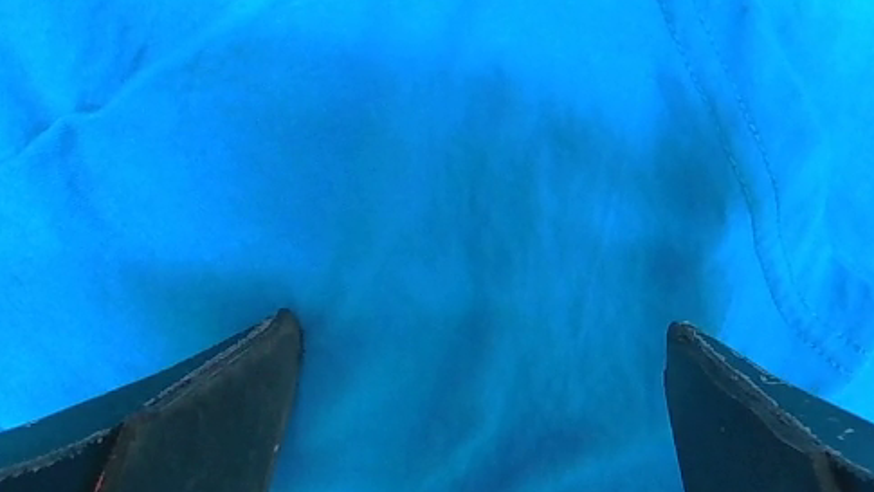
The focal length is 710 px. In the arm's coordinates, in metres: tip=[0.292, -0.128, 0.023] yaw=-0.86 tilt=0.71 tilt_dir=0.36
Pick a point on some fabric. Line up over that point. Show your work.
Fabric: pixel (501, 94)
Spot straight below the gripper: (468, 322)
Error right in the image ≈ 0.007 m
Error up in the image ≈ 0.049 m
Image right, in the arm's axes = (cos(yaw), sin(yaw)) = (cos(-0.86), sin(-0.86)) = (0.652, -0.758)
Image up, in the arm's axes = (-sin(yaw), cos(yaw)) = (0.758, 0.652)
Move = error right × image right + error up × image up = 0.007 × (0.652, -0.758) + 0.049 × (0.758, 0.652) = (0.042, 0.027) m
Goal = tip + move = (0.292, -0.128) + (0.042, 0.027) = (0.334, -0.101) m
Distance to move = √(0.042² + 0.027²) = 0.050 m
Lined up before moving (within 0.02 m)? 0.050 ≥ 0.02, so no
